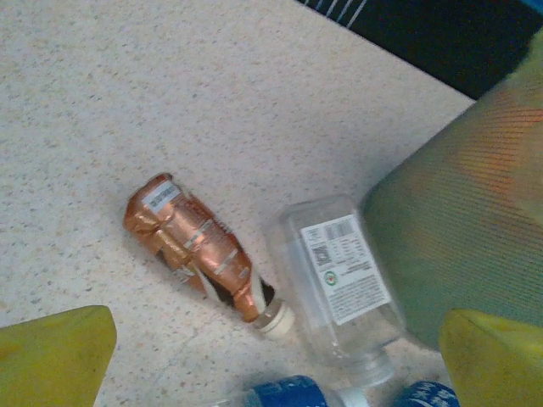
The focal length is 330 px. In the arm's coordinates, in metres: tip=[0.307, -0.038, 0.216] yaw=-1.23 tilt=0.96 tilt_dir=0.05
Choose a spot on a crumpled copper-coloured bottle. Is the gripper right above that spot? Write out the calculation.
Crumpled copper-coloured bottle: at (191, 242)
Going straight down, the gripper lands at: (182, 343)
Offset right in the image ≈ -0.008 m (measured in the arm's xy plane; from this camera angle, the point appears right of the landing spot)
Offset up in the image ≈ 0.068 m
Image right, in the arm's axes = (cos(yaw), sin(yaw)) = (cos(-1.23), sin(-1.23)) = (0.334, -0.942)
Image up, in the arm's axes = (-sin(yaw), cos(yaw)) = (0.942, 0.334)
Move = offset right × image right + offset up × image up = -0.008 × (0.334, -0.942) + 0.068 × (0.942, 0.334) = (0.061, 0.030) m
New position = tip + move = (0.307, -0.038) + (0.061, 0.030) = (0.368, -0.008) m
Length of the move = √(0.061² + 0.030²) = 0.068 m
Lined up (within 0.02 m)? 0.068 ≥ 0.02, so no
